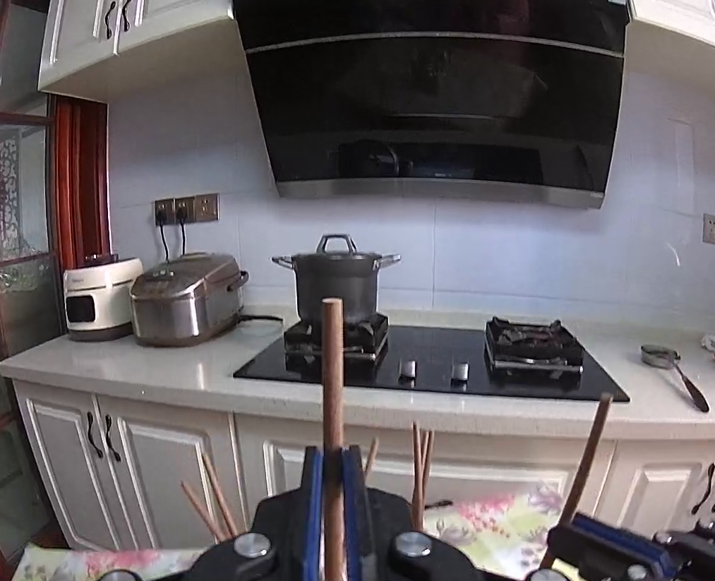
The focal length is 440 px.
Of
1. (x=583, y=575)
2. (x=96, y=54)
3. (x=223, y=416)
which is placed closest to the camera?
(x=583, y=575)

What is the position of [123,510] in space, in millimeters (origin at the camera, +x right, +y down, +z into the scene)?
(-632, 577, 940)

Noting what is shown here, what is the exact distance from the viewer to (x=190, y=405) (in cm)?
79.5

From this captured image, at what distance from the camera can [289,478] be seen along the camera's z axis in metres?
0.812

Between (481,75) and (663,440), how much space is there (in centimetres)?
87.3

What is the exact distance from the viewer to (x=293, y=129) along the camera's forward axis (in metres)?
1.082

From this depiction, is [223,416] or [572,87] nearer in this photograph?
[223,416]

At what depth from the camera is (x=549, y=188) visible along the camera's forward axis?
106.6cm

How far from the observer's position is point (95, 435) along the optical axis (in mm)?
902

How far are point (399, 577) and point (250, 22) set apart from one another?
111.9 cm

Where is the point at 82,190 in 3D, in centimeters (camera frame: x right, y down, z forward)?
(-101.8, -41.4, 138.2)

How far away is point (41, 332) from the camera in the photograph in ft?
4.194

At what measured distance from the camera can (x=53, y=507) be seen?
40.12 inches

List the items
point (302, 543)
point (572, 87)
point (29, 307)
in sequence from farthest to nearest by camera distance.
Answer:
1. point (29, 307)
2. point (572, 87)
3. point (302, 543)

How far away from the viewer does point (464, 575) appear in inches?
2.54

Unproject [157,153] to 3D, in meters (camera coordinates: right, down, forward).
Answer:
(-0.688, -0.504, 1.371)

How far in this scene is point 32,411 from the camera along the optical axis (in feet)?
3.112

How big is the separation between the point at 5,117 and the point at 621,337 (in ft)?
6.832

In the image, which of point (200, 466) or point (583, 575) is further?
point (200, 466)

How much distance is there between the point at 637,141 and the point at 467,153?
59.0 cm

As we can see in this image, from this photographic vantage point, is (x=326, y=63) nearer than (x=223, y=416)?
No

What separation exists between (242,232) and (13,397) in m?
0.996

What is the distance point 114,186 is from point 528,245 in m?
1.437
